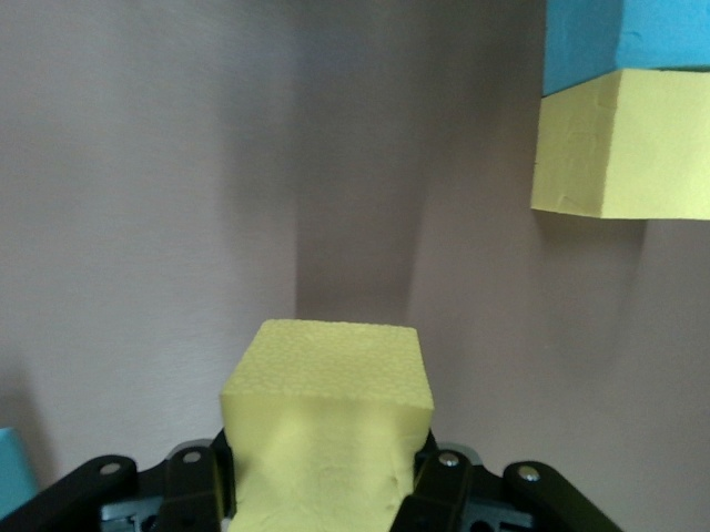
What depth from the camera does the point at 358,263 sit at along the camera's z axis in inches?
9.08

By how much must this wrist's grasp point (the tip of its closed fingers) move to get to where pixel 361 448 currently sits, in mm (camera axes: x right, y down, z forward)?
(11, -12, -44)

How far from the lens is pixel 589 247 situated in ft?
0.828

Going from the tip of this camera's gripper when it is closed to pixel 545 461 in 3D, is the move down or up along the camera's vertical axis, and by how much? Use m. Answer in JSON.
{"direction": "down", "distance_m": 0.064}

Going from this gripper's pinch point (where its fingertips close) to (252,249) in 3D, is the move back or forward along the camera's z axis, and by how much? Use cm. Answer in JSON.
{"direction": "forward", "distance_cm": 5.5}

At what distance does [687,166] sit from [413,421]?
0.163 m

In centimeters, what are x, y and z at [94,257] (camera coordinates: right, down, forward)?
(-12.8, -0.6, 20.7)

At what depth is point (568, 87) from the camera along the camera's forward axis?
0.205 m

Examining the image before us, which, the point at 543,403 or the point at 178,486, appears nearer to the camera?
the point at 178,486

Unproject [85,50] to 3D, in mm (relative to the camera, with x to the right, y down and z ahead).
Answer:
(-120, -97, 187)

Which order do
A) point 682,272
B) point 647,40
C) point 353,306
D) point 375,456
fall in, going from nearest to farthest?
point 375,456 → point 647,40 → point 353,306 → point 682,272

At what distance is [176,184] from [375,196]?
0.098 metres

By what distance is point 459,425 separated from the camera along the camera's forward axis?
265mm

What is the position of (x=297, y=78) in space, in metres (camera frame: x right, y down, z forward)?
(-0.029, -0.092, 0.205)

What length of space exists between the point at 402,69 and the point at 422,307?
125mm

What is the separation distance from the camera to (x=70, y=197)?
199 millimetres

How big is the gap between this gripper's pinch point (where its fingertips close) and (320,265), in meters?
0.091

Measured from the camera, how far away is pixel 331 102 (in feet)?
0.689

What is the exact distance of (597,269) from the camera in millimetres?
256

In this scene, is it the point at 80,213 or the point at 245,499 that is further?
the point at 80,213

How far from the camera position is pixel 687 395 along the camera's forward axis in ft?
0.953

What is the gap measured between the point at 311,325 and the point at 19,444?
7.12 inches

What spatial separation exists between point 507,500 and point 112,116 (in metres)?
0.216

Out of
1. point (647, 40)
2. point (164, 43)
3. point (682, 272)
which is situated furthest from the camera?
point (682, 272)

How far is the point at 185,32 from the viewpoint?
19.2 cm

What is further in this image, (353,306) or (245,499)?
(353,306)

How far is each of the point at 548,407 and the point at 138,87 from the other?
11.47 inches
